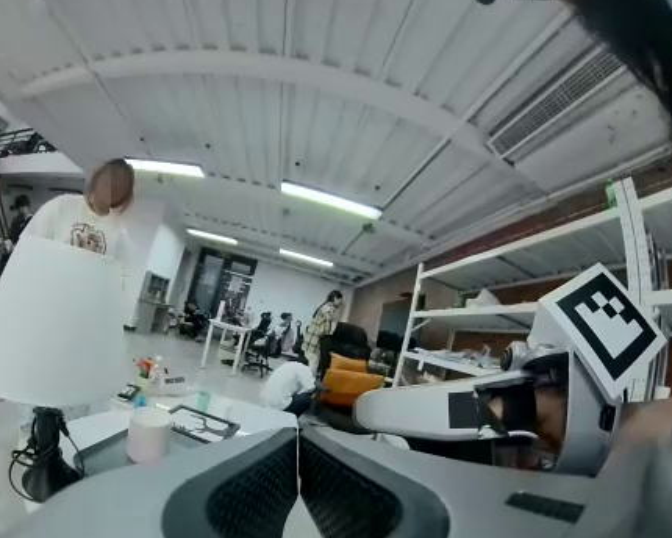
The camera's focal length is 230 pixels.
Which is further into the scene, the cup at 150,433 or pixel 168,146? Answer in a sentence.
Pixel 168,146 is farther.
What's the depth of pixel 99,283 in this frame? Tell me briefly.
Looks like 19 centimetres.
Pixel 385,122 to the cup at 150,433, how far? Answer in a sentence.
It comes to 257 centimetres.
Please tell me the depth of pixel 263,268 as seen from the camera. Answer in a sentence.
That's 493 centimetres.
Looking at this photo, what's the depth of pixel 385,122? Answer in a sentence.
It's roughly 209 centimetres from the lens.
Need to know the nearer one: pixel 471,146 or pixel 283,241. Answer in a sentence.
Pretty sure it's pixel 471,146.
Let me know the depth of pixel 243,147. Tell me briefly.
269 centimetres, roughly.
